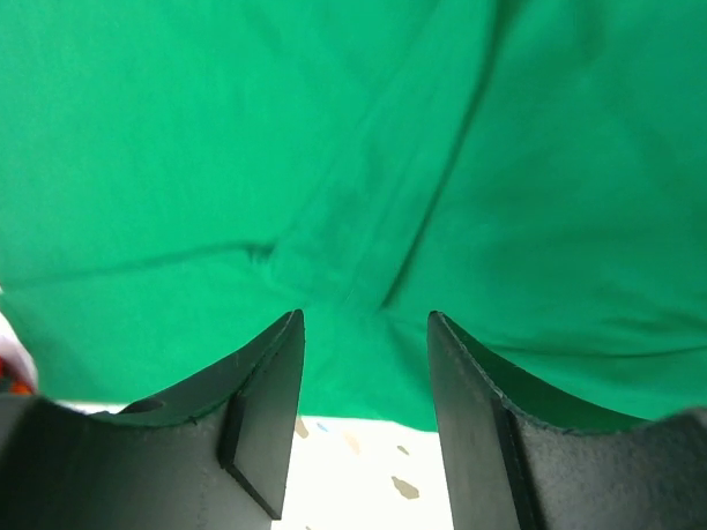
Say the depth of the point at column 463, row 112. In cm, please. It's 17.5 cm away.
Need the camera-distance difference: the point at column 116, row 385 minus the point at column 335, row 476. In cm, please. The gap is 11.3 cm.
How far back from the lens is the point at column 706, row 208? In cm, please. 14.3 cm from the camera.
